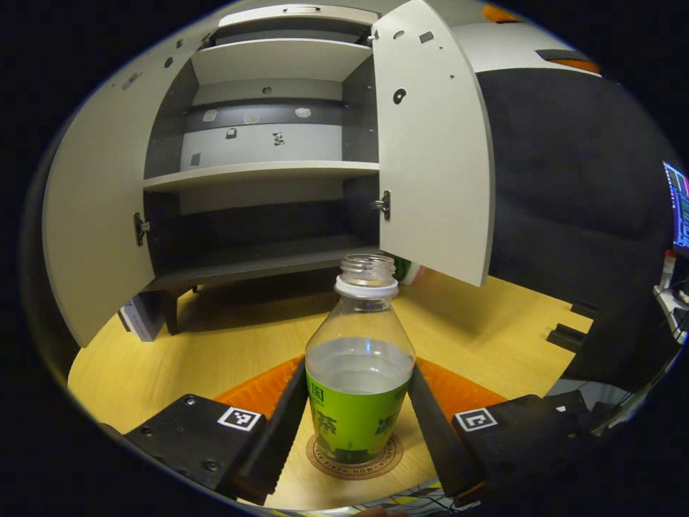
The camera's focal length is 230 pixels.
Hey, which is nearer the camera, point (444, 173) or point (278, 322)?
Point (444, 173).
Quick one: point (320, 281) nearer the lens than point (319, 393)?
No.
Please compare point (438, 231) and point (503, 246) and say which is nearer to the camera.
Point (438, 231).
